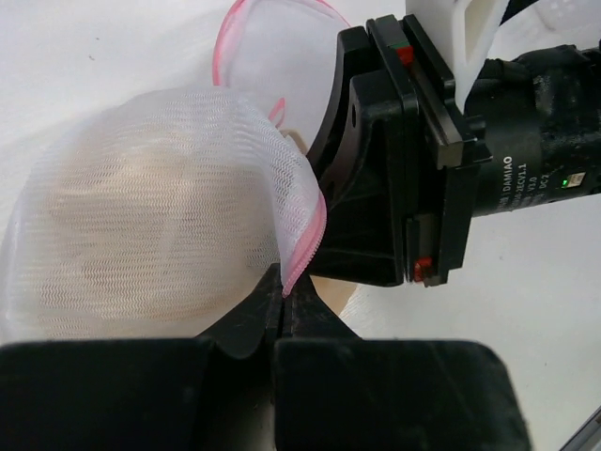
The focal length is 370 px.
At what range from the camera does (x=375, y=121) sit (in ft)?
0.350

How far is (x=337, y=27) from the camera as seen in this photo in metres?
0.303

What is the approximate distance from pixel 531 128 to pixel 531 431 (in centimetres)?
34.1

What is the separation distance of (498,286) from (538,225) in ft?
0.256

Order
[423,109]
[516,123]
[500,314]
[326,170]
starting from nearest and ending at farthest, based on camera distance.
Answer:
1. [423,109]
2. [516,123]
3. [326,170]
4. [500,314]

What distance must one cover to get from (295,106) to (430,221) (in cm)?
18.5

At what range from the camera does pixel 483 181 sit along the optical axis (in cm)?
13.2

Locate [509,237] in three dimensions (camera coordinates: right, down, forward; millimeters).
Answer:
(197, 6, 348)

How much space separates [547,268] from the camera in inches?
14.21

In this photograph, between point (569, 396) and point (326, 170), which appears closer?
point (326, 170)

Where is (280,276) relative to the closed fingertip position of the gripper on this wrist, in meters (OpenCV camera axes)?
(-0.002, -0.001, -0.024)

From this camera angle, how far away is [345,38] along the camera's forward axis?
0.448 feet

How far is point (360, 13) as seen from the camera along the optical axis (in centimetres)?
31.0

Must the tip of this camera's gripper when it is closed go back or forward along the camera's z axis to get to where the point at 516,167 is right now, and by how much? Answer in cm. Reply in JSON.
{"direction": "back", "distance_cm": 2.0}

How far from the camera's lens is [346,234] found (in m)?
0.160

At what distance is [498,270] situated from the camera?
13.45 inches

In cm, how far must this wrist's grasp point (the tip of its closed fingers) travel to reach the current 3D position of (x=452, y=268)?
7.0

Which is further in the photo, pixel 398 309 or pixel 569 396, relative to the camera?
pixel 569 396

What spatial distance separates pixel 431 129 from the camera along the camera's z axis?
102 mm

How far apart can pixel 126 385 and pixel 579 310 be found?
1.500ft

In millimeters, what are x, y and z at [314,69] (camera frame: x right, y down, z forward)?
(9, -129, 295)

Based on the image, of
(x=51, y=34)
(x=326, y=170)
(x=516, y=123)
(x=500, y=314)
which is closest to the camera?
(x=516, y=123)

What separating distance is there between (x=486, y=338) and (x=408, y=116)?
0.298 m

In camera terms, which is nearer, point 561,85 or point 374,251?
point 561,85

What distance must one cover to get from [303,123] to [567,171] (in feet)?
0.640

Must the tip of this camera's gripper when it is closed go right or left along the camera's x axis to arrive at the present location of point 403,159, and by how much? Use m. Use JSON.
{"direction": "right", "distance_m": 0.037}

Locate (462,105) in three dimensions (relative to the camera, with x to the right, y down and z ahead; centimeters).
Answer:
(4.7, -3.7, 10.7)
